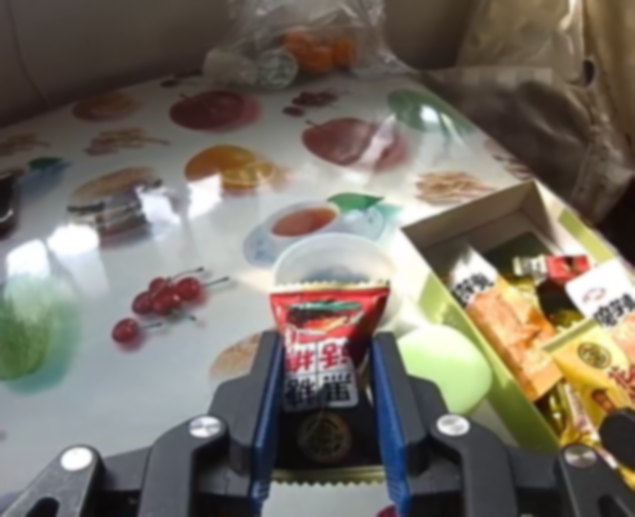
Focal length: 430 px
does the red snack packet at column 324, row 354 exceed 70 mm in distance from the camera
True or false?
true
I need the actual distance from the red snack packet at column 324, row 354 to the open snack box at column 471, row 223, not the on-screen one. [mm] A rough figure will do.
236
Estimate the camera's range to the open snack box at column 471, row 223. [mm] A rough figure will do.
312
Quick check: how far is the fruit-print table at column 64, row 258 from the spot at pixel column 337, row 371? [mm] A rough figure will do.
270
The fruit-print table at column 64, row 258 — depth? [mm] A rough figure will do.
288
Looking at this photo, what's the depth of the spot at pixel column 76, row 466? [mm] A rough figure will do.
66
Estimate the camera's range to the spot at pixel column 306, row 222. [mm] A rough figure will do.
325
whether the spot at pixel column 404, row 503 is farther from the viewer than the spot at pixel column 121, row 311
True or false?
false
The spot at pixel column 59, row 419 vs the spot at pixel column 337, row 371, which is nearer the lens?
spot at pixel column 337, row 371
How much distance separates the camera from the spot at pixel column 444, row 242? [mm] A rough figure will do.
308
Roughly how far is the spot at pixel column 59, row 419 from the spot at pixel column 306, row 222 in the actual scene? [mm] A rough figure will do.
226
